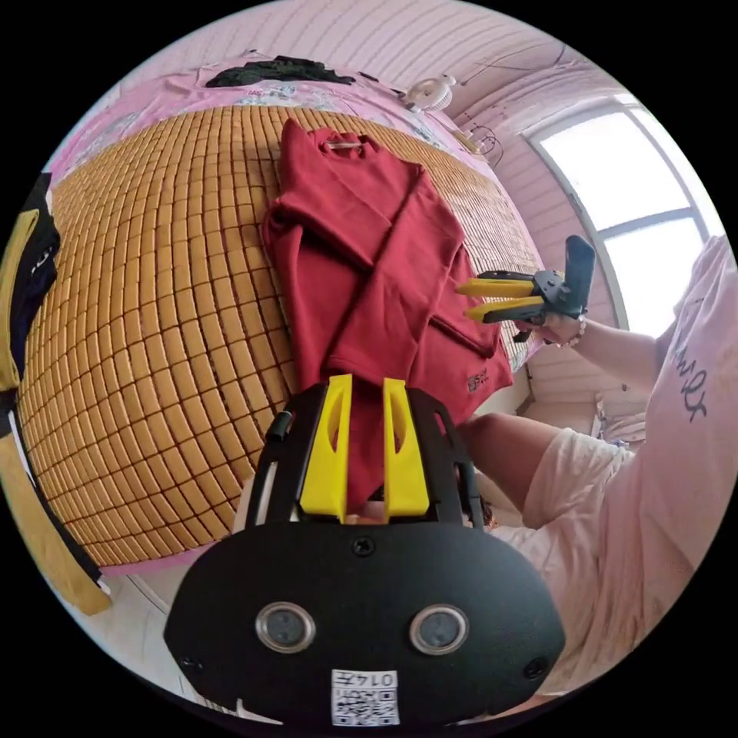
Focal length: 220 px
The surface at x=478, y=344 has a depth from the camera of 42 centimeters.
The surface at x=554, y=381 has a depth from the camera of 157 centimeters.
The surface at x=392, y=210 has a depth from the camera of 37 centimeters.
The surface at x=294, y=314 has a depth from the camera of 25 centimeters.
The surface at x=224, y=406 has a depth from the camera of 22 centimeters.
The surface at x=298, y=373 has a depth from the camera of 26 centimeters.
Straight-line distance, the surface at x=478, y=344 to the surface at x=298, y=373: 36 centimeters.
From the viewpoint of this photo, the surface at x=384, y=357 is 29 centimeters away.
